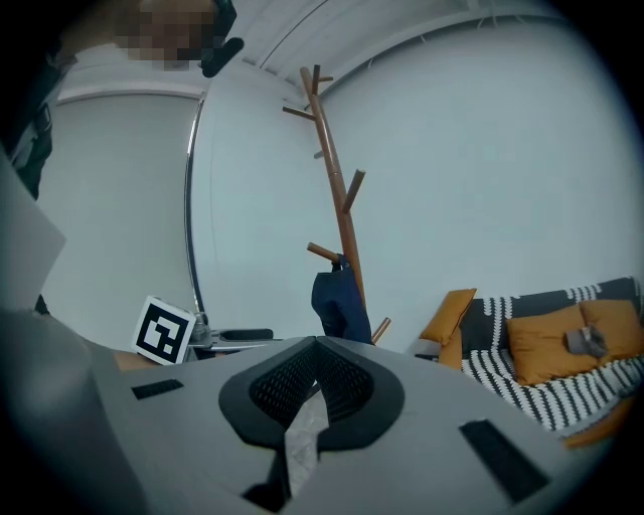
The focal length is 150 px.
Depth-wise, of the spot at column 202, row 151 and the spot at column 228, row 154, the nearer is the spot at column 202, row 151.
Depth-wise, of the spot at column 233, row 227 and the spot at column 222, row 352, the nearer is the spot at column 222, row 352.
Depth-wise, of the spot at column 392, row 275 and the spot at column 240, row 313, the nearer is the spot at column 240, row 313.
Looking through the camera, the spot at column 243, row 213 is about 70.5 cm away.
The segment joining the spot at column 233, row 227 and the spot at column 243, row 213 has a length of 9.0 cm.
